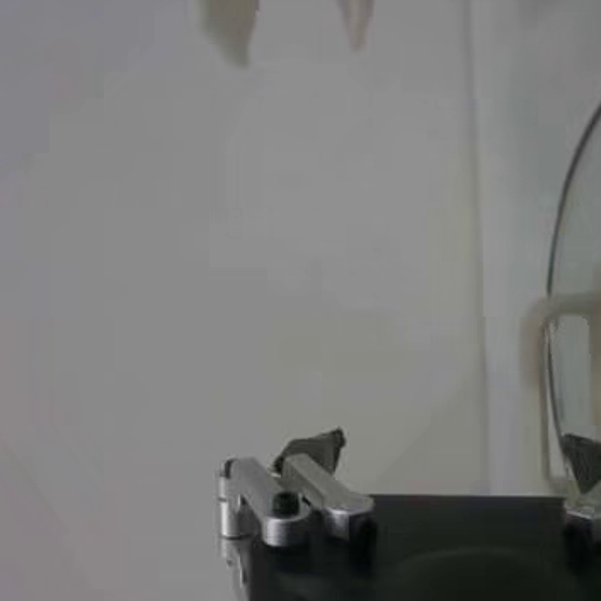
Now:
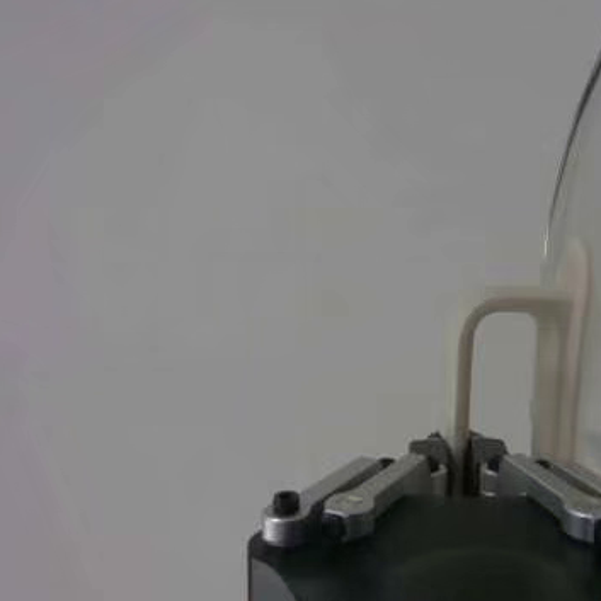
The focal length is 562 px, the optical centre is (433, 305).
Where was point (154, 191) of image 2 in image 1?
out of view
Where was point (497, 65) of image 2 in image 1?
[114, 155]
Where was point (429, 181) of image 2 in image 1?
[45, 261]
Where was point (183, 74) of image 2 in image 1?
out of view
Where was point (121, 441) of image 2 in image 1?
out of view
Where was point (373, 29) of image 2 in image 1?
out of view
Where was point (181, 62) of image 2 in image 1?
out of view
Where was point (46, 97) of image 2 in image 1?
out of view
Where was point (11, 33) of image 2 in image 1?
out of view
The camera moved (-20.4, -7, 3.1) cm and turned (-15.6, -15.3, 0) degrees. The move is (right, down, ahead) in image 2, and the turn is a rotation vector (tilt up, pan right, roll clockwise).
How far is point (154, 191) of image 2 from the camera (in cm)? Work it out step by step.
Match in image 1: out of view, so can't triangulate
Depth by eye ≈ 50.9 cm
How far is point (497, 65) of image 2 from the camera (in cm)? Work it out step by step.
Match in image 1: (114, 155)
Lens distortion: small
With the camera's turn undone = (114, 155) rotated by (15.6, 15.3, 0) degrees = (267, 1)
Parallax in x = 267 - 497 = -230 px
Pixels from centre = 267 - 433 = -166 px
Depth = (focal length · move right - pixels from centre · move ahead) / parallax = (562 · (-20.4) - (-166) · 3.1) / (-230) = (-11464.8 - (-514.6)) / (-230) = -10950.2 / (-230) = 47.6 cm
